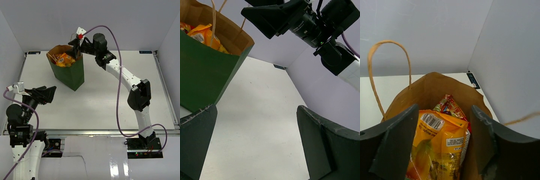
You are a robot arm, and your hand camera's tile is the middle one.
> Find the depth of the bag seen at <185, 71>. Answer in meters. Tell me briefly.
The bag seen at <185, 71> is at a depth of 0.364m.
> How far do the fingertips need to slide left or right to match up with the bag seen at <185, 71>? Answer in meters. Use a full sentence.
In the left-right direction, the bag seen at <185, 71> is displaced from the claw by 0.184m left.
